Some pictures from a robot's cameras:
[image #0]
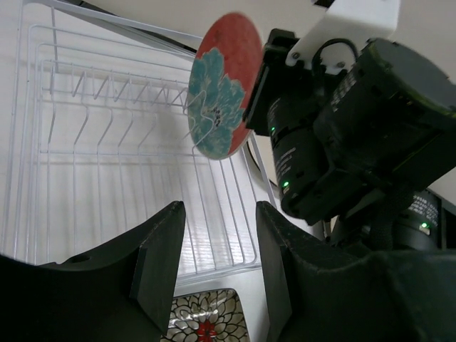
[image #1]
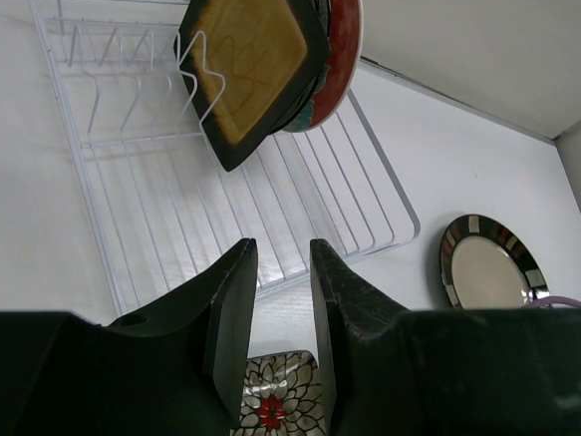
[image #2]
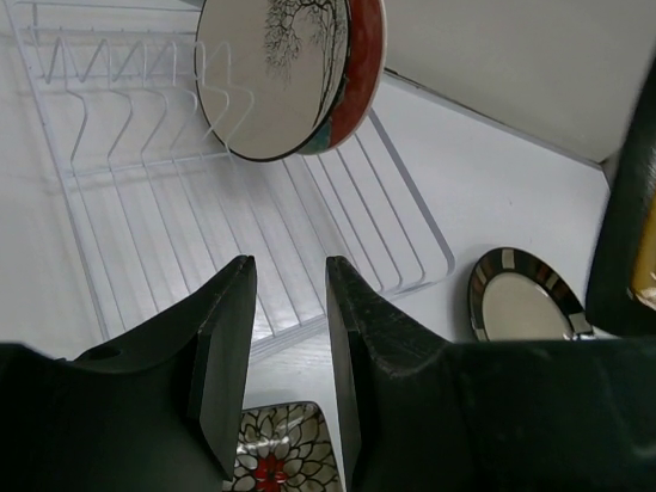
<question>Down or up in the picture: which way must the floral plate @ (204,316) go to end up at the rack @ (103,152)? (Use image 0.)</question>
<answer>up</answer>
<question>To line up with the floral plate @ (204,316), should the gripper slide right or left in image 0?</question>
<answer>left</answer>
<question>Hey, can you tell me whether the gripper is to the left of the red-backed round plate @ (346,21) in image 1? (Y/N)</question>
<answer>Y.</answer>
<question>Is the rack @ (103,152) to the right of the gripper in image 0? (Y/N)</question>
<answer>N.</answer>
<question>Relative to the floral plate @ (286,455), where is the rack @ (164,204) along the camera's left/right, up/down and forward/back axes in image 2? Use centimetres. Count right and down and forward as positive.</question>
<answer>[-12.0, -20.8, +6.7]</answer>
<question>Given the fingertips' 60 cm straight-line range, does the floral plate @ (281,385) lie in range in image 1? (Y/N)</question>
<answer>Y.</answer>
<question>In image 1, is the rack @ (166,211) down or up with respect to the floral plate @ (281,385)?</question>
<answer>up</answer>
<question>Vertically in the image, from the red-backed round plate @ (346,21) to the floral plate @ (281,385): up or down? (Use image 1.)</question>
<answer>down</answer>
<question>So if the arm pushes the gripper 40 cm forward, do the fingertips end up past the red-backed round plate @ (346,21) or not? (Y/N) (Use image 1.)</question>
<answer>Y.</answer>
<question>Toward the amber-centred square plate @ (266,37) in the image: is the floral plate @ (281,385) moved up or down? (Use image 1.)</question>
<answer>up</answer>
